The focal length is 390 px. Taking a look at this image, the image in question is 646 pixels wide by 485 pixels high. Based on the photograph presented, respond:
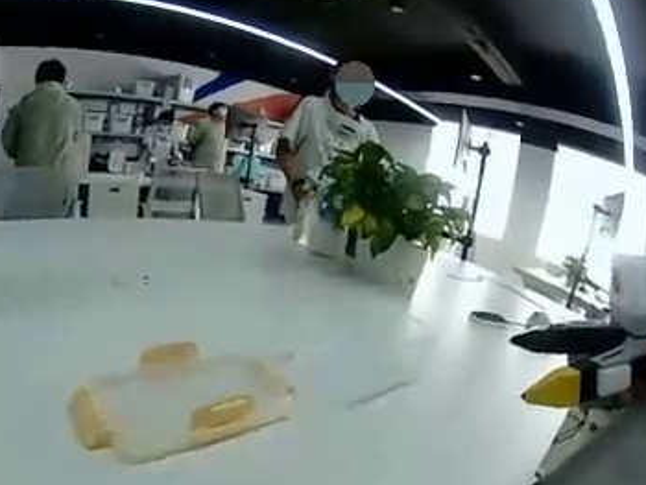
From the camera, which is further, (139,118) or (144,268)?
(139,118)

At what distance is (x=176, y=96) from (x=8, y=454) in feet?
22.731

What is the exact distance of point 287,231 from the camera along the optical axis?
1.483 m

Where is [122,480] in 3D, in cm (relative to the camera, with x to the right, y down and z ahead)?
(-12.5, 15.4, 19.4)

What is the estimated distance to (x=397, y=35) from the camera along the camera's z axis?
4.529 m

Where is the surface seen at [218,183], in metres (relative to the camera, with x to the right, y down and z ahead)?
(-0.778, -0.468, 2.922)

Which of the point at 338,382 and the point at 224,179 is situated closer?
the point at 338,382

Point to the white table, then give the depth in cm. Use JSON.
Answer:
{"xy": [4, 349], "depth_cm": 28.5}

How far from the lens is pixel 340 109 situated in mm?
1927

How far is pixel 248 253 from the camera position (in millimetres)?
942

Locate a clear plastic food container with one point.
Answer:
[183, 402]

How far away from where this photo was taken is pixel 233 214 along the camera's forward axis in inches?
114.10

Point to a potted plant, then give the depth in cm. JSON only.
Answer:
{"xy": [382, 211], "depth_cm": 90.8}

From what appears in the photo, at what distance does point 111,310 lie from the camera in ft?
1.468

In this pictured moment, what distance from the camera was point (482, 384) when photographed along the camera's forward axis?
20.36 inches

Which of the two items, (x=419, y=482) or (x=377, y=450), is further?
(x=377, y=450)

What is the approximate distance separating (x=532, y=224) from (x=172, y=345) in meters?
5.653

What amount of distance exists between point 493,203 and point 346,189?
16.852 feet

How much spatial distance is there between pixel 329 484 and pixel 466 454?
0.164m

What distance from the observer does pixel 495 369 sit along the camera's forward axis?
590mm
